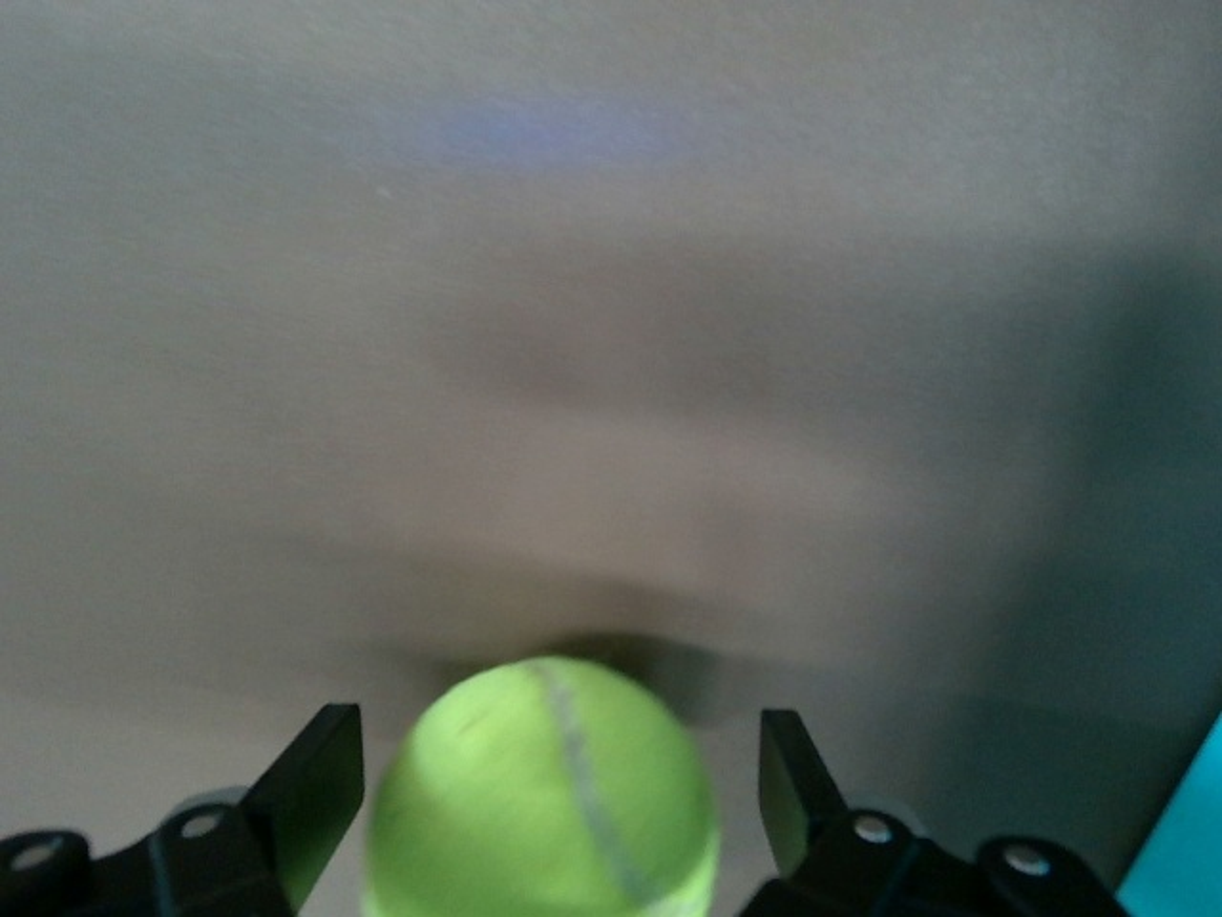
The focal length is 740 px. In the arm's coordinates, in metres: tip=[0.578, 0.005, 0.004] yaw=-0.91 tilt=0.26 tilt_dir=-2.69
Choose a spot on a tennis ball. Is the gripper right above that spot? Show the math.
Tennis ball: pixel (545, 793)
Spot straight below the gripper: (570, 711)
Error right in the picture ≈ 0.001 m
Error up in the picture ≈ 0.021 m (as if seen from straight overhead; perspective puts the point's pixel below the landing spot)
Picture right, in the arm's axes = (cos(yaw), sin(yaw)) = (cos(-0.91), sin(-0.91)) = (0.614, -0.790)
Picture up, in the arm's axes = (-sin(yaw), cos(yaw)) = (0.790, 0.614)
Move = error right * picture right + error up * picture up = 0.001 * (0.614, -0.790) + 0.021 * (0.790, 0.614) = (0.017, 0.012) m
Target = tip + move = (0.578, 0.005) + (0.017, 0.012) = (0.595, 0.017) m
Distance to move = sqrt(0.017^2 + 0.012^2) = 0.021 m
Lined up (within 0.02 m)? 0.021 >= 0.02, so no
